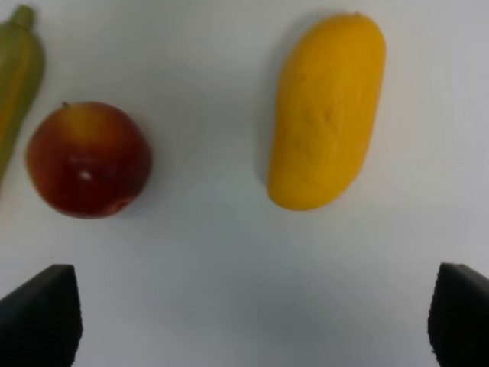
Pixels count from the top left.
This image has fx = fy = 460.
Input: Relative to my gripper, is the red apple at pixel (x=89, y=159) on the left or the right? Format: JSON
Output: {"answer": "left"}
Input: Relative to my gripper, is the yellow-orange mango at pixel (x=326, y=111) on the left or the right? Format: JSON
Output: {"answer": "right"}
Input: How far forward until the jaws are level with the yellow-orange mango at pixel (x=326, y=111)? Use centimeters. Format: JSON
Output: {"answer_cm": 15.3}
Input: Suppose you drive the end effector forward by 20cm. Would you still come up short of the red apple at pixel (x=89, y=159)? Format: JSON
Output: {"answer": false}
